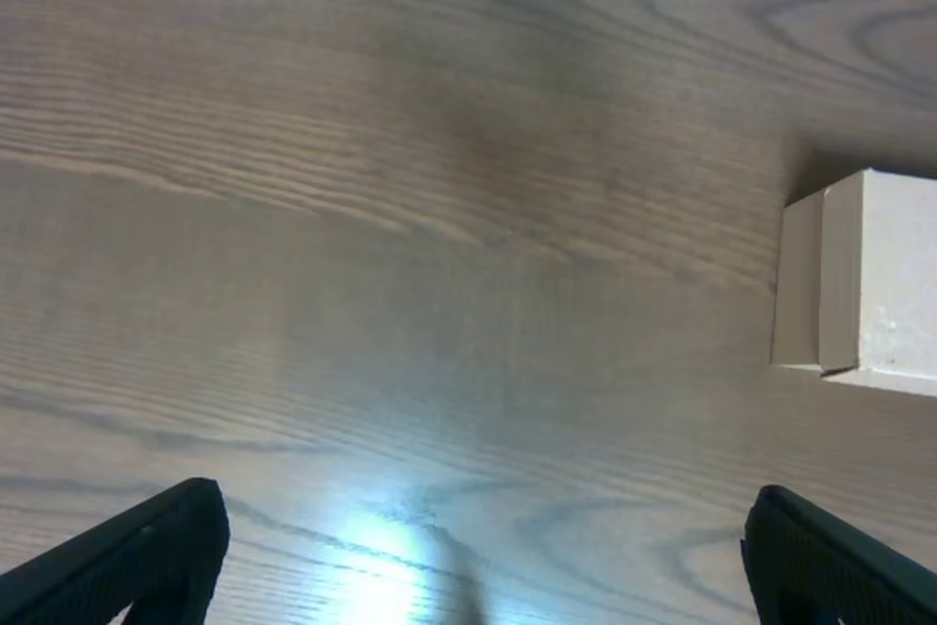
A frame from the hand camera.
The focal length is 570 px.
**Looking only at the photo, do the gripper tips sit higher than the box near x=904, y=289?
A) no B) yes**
A

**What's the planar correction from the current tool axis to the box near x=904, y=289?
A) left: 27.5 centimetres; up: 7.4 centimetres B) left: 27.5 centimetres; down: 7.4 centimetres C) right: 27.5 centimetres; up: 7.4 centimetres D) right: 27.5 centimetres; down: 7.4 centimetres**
D

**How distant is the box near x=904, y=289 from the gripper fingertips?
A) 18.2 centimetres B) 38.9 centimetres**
B

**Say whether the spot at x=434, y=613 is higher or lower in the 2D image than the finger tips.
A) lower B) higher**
A

